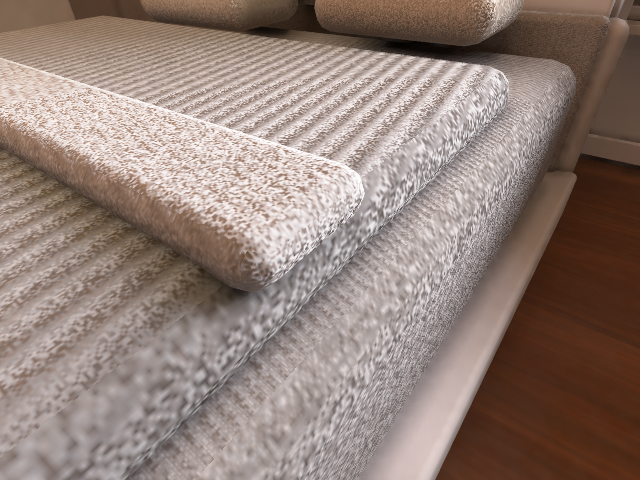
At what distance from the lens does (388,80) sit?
0.719 m

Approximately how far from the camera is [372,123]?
1.847ft

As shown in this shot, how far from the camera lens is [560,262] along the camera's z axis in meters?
1.337

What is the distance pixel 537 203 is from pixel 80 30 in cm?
153.7

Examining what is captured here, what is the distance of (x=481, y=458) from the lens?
857 mm

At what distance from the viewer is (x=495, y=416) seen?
3.047 feet

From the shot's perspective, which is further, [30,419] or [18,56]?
[18,56]

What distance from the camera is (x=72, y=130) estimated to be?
47.9 centimetres

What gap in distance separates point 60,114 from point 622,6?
145.1cm

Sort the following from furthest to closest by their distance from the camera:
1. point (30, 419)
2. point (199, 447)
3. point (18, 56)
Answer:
1. point (18, 56)
2. point (199, 447)
3. point (30, 419)

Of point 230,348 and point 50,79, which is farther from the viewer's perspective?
point 50,79

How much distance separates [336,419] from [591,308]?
1128 millimetres

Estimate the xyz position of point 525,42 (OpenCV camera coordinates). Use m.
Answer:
(0.626, -0.602, 1.189)

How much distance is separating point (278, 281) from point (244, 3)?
119.6 cm

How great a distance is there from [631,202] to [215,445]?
1.906 meters

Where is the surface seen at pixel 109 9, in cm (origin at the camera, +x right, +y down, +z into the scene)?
(-190.6, -208.7, 353.6)

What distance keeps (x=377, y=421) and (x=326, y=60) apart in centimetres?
71.2

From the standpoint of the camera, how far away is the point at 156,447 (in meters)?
0.290

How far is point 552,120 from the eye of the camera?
913 millimetres

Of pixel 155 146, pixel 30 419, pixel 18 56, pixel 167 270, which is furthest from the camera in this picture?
pixel 18 56

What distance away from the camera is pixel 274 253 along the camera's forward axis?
306mm

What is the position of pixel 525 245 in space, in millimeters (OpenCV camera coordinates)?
(550, 15, 1045)

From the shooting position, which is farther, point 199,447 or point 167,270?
point 167,270
